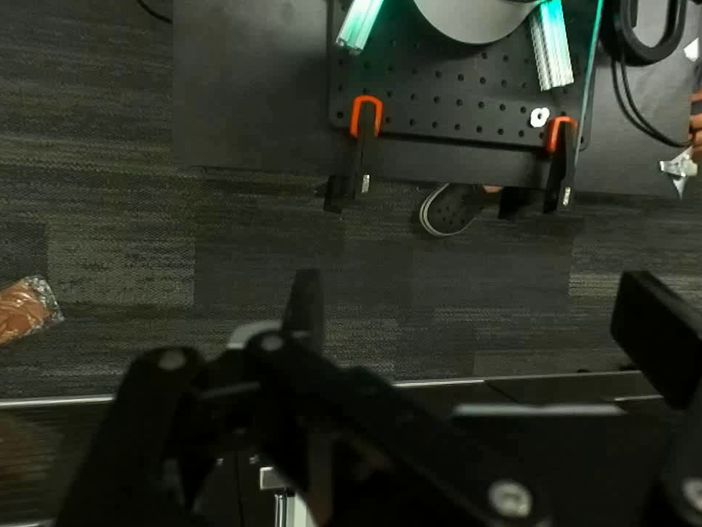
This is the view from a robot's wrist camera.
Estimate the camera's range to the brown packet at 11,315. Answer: 121.9 cm.
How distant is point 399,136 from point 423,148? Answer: 3.0 cm.
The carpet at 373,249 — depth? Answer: 142.9 cm.
